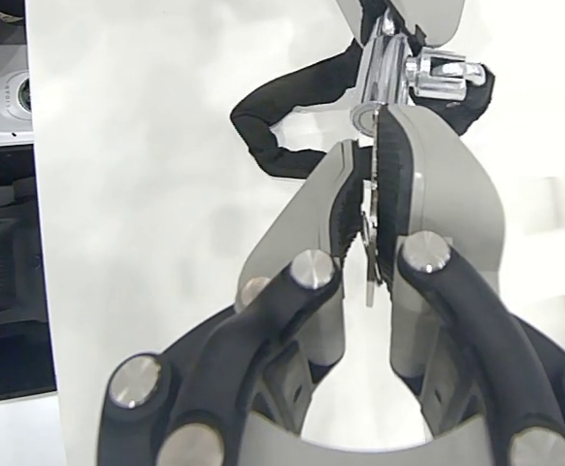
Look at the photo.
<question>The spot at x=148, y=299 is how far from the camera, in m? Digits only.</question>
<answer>0.392</answer>
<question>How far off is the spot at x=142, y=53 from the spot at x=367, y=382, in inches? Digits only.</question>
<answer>12.2</answer>
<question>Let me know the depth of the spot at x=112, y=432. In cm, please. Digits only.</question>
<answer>7.8</answer>
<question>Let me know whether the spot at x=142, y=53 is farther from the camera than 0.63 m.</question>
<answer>No.</answer>
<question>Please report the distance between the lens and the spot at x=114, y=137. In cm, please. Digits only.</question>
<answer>38.2</answer>
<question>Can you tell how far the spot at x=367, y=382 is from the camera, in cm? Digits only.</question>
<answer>38.0</answer>
